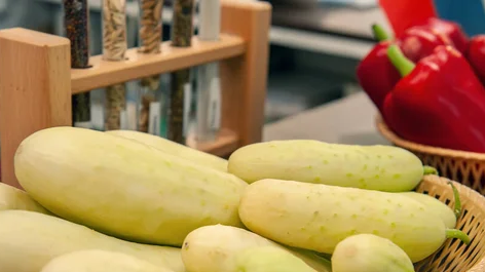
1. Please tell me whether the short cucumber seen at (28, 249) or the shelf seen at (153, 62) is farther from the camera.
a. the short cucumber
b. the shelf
b. the shelf
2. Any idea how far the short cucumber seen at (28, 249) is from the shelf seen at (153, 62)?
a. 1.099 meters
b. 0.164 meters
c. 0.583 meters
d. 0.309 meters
d. 0.309 meters
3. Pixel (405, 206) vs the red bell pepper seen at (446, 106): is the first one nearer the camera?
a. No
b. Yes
b. Yes
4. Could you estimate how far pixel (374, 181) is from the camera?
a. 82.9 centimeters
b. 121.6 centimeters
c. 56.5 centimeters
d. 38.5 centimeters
a. 82.9 centimeters
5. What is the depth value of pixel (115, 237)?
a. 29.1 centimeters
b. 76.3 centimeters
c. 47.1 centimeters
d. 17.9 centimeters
b. 76.3 centimeters
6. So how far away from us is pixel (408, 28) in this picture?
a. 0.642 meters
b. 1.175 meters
b. 1.175 meters
